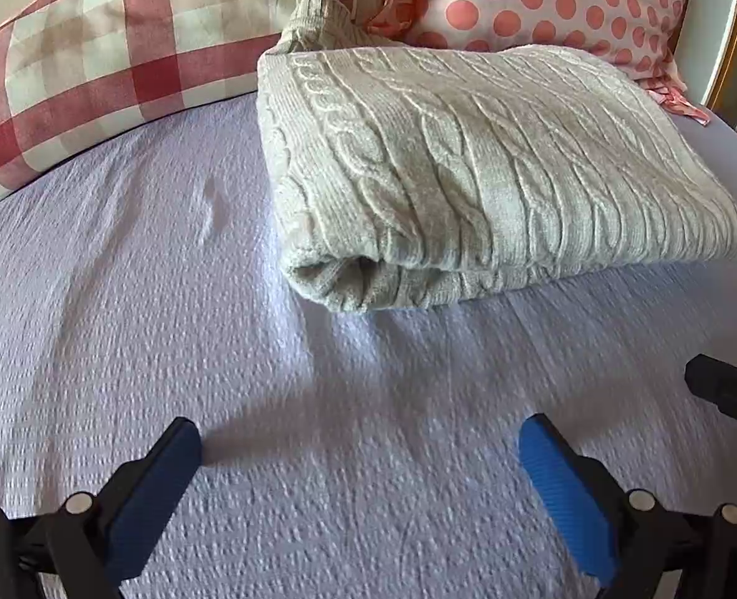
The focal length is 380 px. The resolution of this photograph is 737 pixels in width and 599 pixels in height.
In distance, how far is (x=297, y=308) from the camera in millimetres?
138

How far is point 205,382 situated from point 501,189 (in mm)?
117

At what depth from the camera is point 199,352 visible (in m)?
0.128

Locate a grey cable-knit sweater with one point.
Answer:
(463, 171)

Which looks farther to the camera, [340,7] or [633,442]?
[340,7]

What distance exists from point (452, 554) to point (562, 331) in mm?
92

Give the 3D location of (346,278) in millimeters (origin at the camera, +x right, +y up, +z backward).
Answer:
(-7, 6, -117)

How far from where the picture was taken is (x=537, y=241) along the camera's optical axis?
116mm

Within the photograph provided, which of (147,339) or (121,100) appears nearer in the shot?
(147,339)

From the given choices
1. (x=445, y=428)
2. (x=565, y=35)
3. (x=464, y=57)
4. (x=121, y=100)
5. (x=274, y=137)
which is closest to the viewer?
(x=445, y=428)

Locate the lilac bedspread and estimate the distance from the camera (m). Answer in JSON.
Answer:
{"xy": [239, 408], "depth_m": 0.116}

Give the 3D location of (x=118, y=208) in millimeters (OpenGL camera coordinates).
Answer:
(-140, 53, -178)

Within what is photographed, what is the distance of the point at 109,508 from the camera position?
0.058 m

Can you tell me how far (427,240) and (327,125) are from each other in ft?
0.171

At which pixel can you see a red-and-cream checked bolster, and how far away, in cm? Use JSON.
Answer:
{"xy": [114, 65], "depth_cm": 17.8}

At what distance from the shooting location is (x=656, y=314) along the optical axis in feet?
0.465

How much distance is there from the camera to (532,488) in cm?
10.1

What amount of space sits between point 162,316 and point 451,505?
12.5cm

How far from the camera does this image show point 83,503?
57 millimetres

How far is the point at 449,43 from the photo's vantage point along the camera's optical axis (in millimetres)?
273
